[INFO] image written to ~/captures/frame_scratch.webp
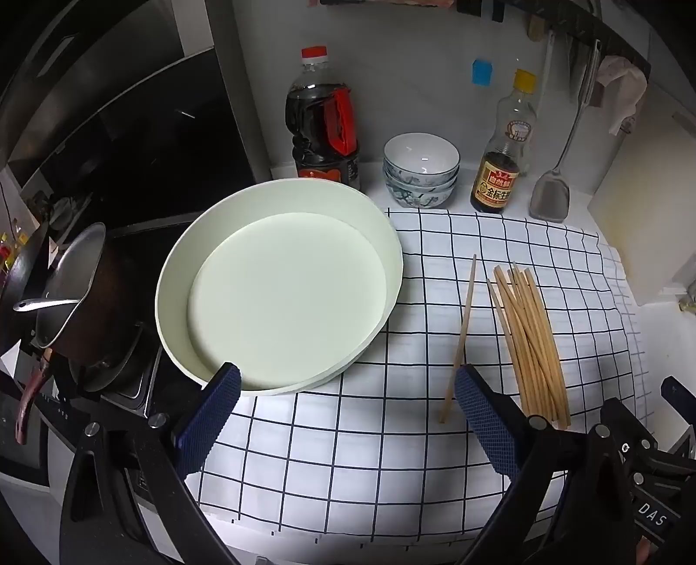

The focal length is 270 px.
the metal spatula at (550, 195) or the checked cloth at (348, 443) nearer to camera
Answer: The checked cloth.
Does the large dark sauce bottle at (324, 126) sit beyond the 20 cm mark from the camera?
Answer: Yes.
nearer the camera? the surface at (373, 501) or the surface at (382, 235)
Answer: The surface at (373, 501).
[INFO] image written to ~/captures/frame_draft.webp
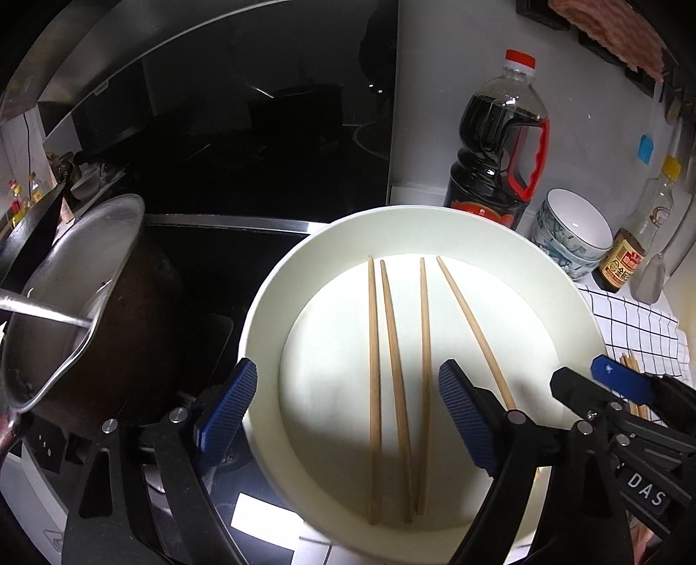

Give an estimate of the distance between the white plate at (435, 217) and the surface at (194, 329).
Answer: 27.4 cm.
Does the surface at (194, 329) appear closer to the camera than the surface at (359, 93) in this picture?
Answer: No.
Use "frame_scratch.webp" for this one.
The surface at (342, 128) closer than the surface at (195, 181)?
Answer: Yes.
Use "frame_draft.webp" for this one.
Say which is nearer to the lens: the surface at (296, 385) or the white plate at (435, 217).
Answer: The surface at (296, 385).
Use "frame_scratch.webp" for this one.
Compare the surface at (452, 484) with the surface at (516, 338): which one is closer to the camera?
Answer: The surface at (452, 484).
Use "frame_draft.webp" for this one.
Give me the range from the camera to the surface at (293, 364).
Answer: 20.5 cm.
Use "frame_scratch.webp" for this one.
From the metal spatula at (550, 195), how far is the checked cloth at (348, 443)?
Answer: 48.9 cm.
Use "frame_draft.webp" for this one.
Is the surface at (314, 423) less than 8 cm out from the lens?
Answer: No.
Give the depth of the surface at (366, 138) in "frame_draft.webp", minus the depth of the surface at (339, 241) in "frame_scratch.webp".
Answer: -11.0 cm.
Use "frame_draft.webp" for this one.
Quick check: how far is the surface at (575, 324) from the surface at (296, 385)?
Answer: 25.6 cm.
